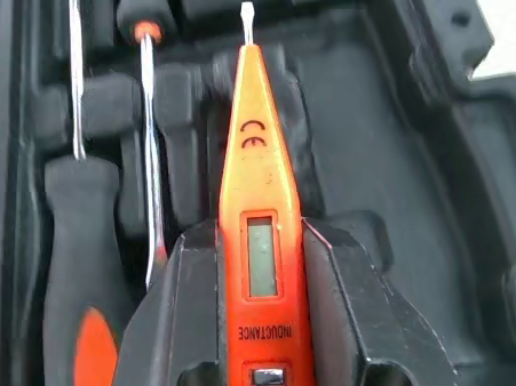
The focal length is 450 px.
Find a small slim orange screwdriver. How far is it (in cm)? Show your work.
Pixel: (252, 165)
Endpoints: (222, 239), (302, 237)
Size in the image = sqrt((302 - 222)^2 + (239 - 237)^2) = 80 px
Actual size: about 1.6 cm
Distance = focal length * actual size / size in the image = 450 * 1.6 / 80 = 9.0 cm
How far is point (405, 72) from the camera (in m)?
0.130
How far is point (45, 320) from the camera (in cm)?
11.5
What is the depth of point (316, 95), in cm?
14.2
